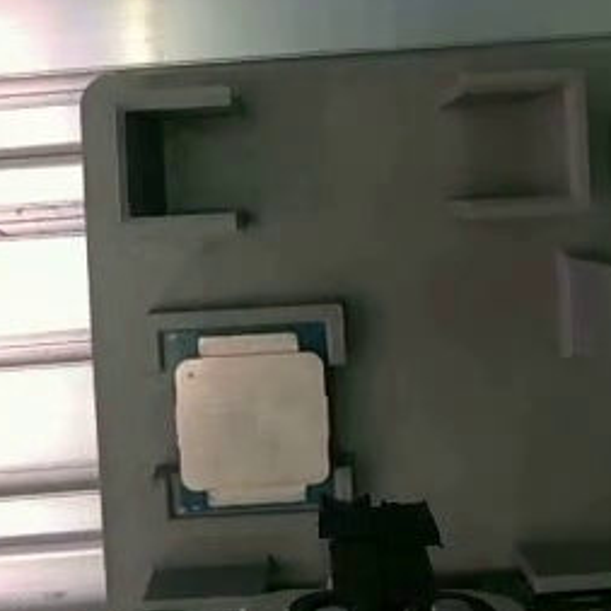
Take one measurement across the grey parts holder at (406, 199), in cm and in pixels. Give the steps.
Real size ≈ 15.8 cm
Edge pixels: (435, 52), (457, 573)
Apparent size = √((457 - 435)² + (573 - 52)²) = 521 px
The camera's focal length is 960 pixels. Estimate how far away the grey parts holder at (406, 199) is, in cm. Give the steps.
Depth = focal length · real size / apparent size = 960 · 15.8 / 521 = 29.1 cm
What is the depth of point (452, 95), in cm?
26.4
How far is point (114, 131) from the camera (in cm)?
24.8
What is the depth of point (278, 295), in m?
0.287
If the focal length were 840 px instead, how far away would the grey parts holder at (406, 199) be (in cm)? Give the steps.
Depth = focal length · real size / apparent size = 840 · 15.8 / 521 = 25.5 cm
